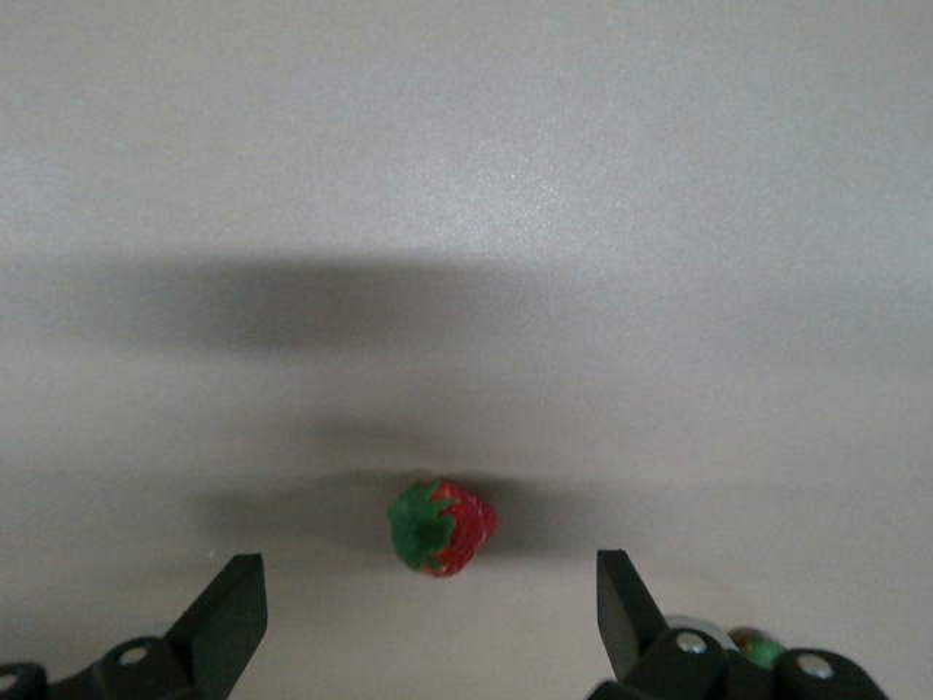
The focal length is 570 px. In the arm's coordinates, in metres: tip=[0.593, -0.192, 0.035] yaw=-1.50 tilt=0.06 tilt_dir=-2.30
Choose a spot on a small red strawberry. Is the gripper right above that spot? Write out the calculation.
Small red strawberry: at (439, 521)
Spot straight below the gripper: (433, 521)
Offset right in the picture ≈ 0.001 m
Offset up in the picture ≈ 0.000 m
Picture right, in the arm's axes = (cos(yaw), sin(yaw)) = (cos(-1.50), sin(-1.50)) = (0.071, -0.997)
Picture up, in the arm's axes = (-sin(yaw), cos(yaw)) = (0.997, 0.071)
Move = offset right × picture right + offset up × picture up = 0.001 × (0.071, -0.997) + 0.000 × (0.997, 0.071) = (0.000, -0.001) m
New position = tip + move = (0.593, -0.192) + (0.000, -0.001) = (0.593, -0.193) m
Distance to move = √(0.000² + (-0.001)²) = 0.001 m
Lined up (within 0.02 m)? 0.001 < 0.02, so yes
